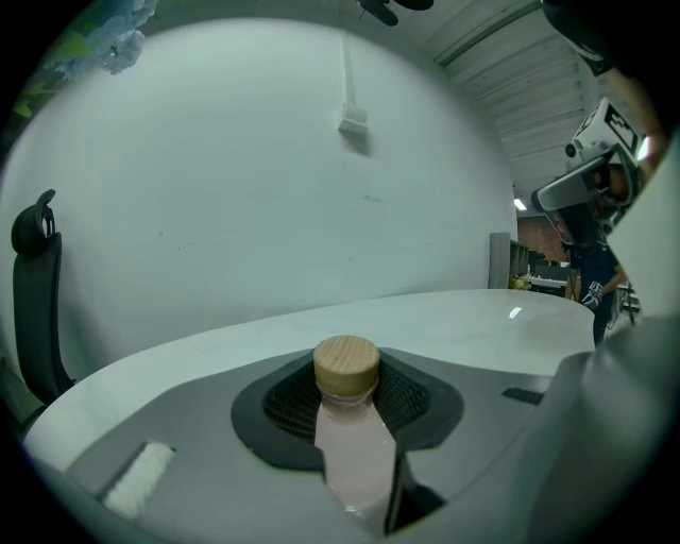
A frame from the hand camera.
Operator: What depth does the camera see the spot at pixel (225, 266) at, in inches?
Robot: 13.4in.
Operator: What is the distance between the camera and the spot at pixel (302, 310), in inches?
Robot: 16.5in.
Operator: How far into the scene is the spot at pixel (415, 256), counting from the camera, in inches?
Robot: 21.7in.
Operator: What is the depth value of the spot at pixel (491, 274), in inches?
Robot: 31.5in.
